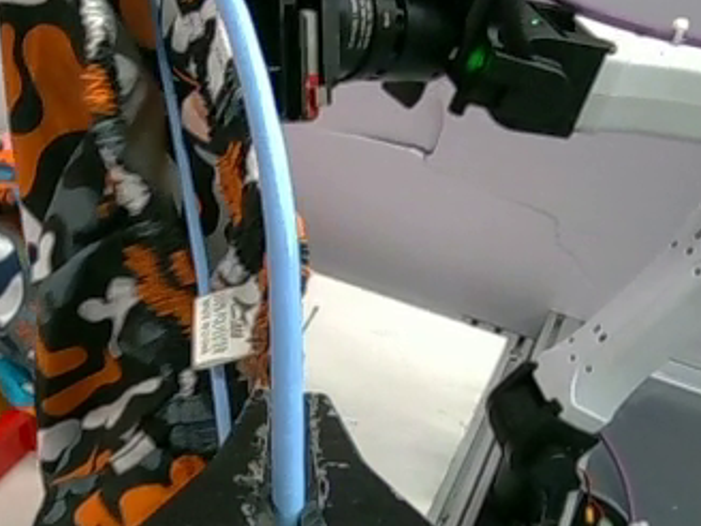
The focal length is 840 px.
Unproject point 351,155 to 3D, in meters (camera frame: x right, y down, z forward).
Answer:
(0.000, -0.131, 1.018)

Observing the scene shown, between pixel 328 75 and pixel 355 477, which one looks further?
pixel 328 75

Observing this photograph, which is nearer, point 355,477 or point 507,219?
point 355,477

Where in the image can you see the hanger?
[283, 266]

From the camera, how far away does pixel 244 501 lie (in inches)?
3.61

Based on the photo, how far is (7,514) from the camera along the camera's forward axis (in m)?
0.69

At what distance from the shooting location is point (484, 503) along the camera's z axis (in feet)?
2.49

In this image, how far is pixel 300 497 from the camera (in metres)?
0.10

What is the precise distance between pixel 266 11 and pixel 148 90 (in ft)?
0.45

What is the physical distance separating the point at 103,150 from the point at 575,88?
29.8 centimetres

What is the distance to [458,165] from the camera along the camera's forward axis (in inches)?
38.21

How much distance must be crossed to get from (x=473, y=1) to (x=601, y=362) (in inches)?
12.84

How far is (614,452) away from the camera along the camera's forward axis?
82.3 cm

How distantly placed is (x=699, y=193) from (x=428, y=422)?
363mm

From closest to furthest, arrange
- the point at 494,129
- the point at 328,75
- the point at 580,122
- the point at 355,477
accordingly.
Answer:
1. the point at 355,477
2. the point at 328,75
3. the point at 580,122
4. the point at 494,129

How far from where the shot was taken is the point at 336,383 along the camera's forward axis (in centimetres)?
88.4

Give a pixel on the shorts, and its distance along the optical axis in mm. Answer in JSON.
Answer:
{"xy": [90, 219], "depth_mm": 267}

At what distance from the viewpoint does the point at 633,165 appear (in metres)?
0.89

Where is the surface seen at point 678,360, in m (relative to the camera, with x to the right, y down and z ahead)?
(0.370, 0.109, 0.961)
